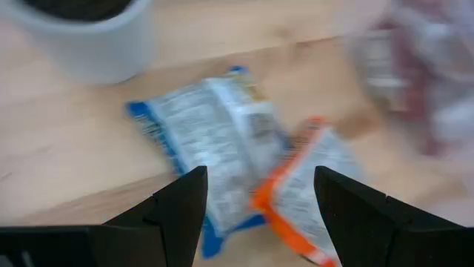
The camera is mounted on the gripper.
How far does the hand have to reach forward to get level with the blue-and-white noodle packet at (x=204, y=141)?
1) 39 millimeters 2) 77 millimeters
2
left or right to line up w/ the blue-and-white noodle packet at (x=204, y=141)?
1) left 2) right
1
